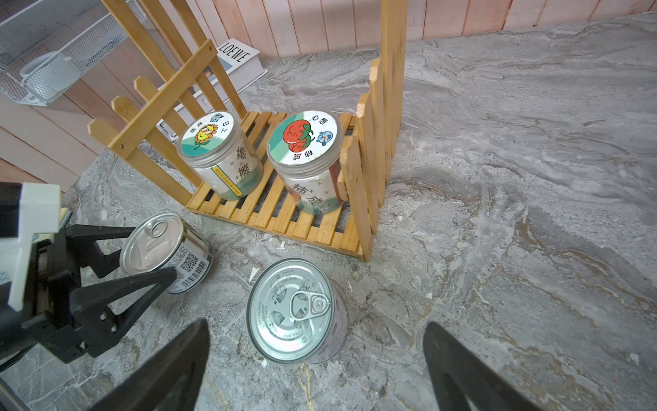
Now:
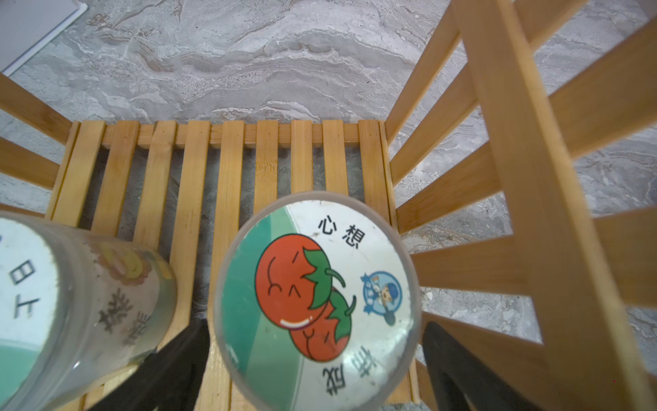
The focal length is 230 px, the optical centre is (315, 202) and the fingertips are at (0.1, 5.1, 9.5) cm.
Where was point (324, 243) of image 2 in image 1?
[311, 122]
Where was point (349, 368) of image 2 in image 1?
[303, 154]
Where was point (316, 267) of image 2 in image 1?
[305, 128]
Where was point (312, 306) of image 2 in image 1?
[299, 138]
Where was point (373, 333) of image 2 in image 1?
[316, 147]
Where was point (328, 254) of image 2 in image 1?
[311, 125]
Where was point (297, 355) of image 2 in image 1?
[288, 150]
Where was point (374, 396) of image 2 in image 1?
[308, 162]
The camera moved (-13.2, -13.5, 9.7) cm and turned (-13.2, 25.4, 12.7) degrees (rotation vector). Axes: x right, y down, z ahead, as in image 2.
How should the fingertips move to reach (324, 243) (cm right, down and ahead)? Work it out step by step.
Match in image 1: (311, 122)
Lens distortion: small, but non-square pixels can throw off triangulation
Depth by eye ≈ 10.0 cm
Right of the camera ≈ 0.4 cm
Down from the camera ≈ 1.6 cm
Offset = (right, down, depth) - fingertips = (0.4, 1.6, 10.0) - (0.1, 5.1, 9.5) = (0.3, -3.5, 0.5) cm
Would the fingertips close on that exact spot? no
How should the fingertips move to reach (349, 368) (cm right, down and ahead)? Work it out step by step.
Match in image 1: (303, 154)
Lens distortion: small, but non-square pixels can throw off triangulation
Depth by eye ≈ 8.7 cm
Right of the camera ≈ 1.3 cm
Down from the camera ≈ 5.8 cm
Offset = (right, down, depth) - fingertips = (1.3, 5.8, 8.7) - (0.1, 5.1, 9.5) = (1.2, 0.7, -0.8) cm
Would the fingertips close on that exact spot? yes
